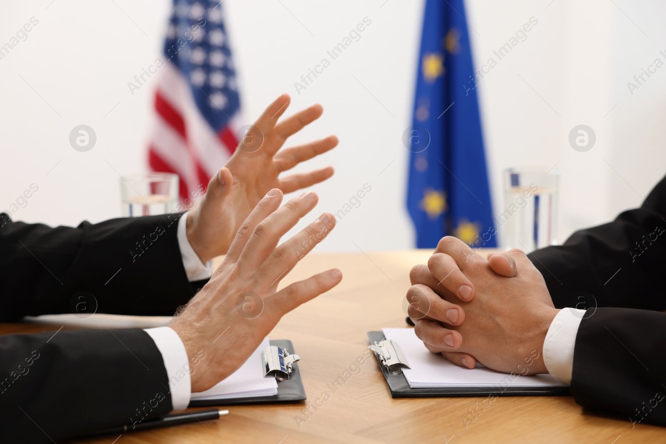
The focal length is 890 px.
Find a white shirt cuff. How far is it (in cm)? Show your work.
Position in the image: (174, 365)
Edge pixels: (163, 327), (186, 407)
Size in the image = sqrt((186 - 163)^2 + (407 - 327)^2) = 83 px
True size ≈ 6.6 cm
Distance = focal length * true size / size in the image = 890 * 6.6 / 83 = 70.8 cm
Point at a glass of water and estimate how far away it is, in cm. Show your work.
Position in the image: (529, 208)
Edge pixels: (524, 251), (533, 167)
Size in the image = sqrt((533 - 524)^2 + (251 - 167)^2) = 84 px
True size ≈ 10.8 cm
Distance = focal length * true size / size in the image = 890 * 10.8 / 84 = 114.4 cm
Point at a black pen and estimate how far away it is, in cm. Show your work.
Position in the image: (165, 422)
Edge pixels: (85, 435), (228, 410)
Size in the image = sqrt((228 - 85)^2 + (435 - 410)^2) = 145 px
True size ≈ 10.9 cm
Distance = focal length * true size / size in the image = 890 * 10.9 / 145 = 66.9 cm
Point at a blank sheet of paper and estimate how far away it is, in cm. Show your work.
Position in the image: (452, 372)
Edge pixels: (384, 335), (565, 385)
Size in the image = sqrt((565 - 384)^2 + (385 - 335)^2) = 188 px
True size ≈ 16.1 cm
Distance = focal length * true size / size in the image = 890 * 16.1 / 188 = 76.2 cm
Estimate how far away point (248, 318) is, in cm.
73.2
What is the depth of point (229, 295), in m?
0.74
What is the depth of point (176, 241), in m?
0.97
